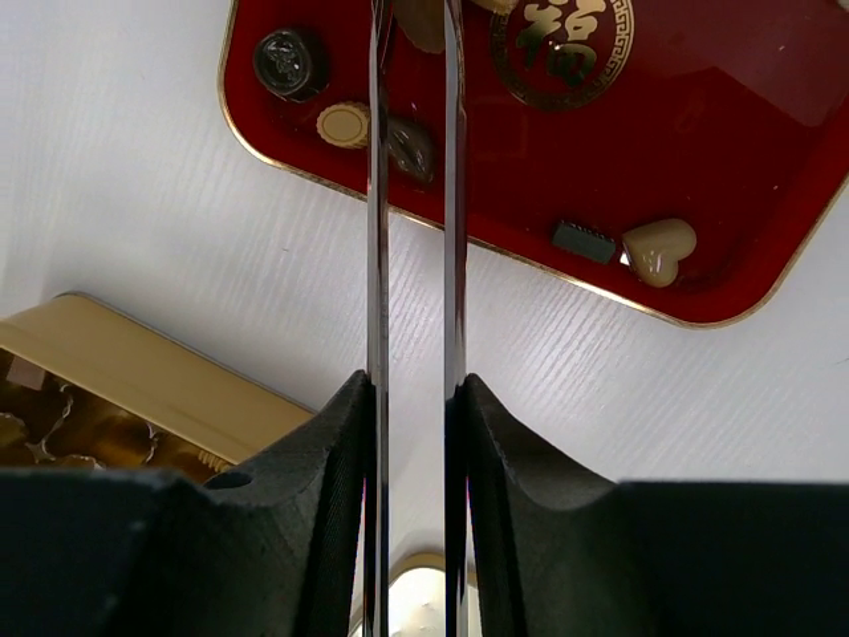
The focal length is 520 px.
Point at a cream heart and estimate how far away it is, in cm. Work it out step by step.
Location: (655, 246)
Opposite edges: (631, 263), (695, 243)
Size in pixels = sqrt((695 - 631)^2 + (263 - 243)^2) = 67 px
Real size ≈ 2.6 cm
Distance from the camera = focal length * real size / size in pixels = 520 * 2.6 / 67 = 20.2 cm
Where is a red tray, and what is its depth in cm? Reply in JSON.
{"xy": [706, 120], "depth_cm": 20.4}
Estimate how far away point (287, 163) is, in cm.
20.9
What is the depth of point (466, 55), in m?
0.204
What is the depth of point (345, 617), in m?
0.085
